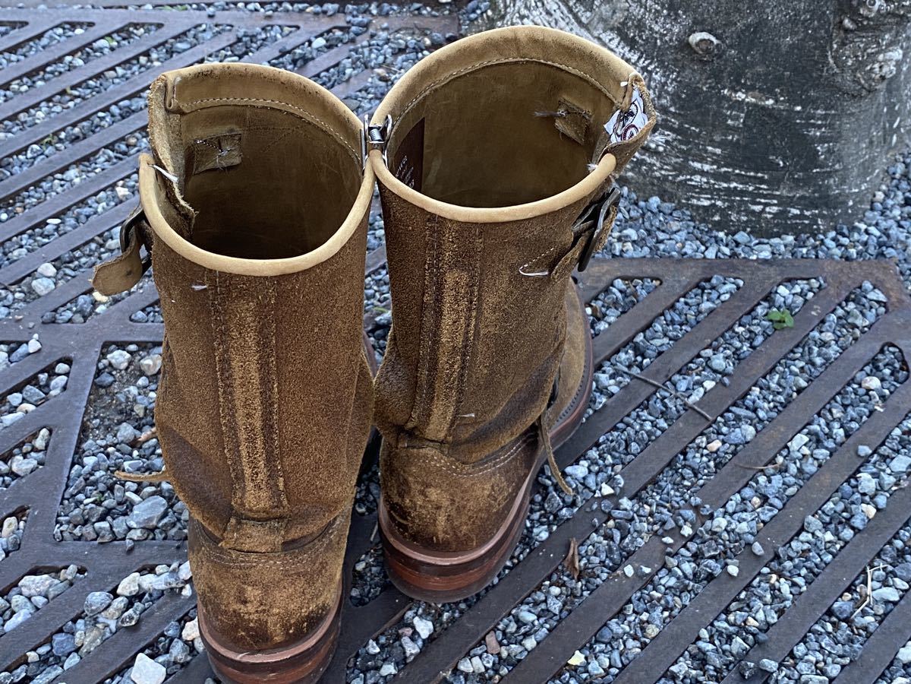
**Question:** What's the biggest dimension of the metal buckle seen at 598,225 (m)? Leave out the unit.
**Answer:** 0.045

**Question:** From the camera's point of view, which is nearer: the metal buckle seen at 598,225 or the leather sole seen at 495,552?
**Answer:** metal buckle

